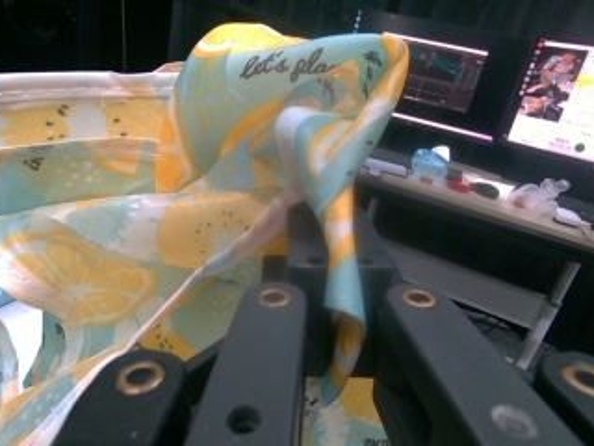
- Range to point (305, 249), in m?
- 0.088 meters
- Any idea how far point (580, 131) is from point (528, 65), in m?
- 0.266 meters
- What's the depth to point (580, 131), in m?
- 1.280 meters
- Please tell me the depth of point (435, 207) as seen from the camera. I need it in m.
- 1.097 meters
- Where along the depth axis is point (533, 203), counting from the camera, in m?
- 1.162 meters
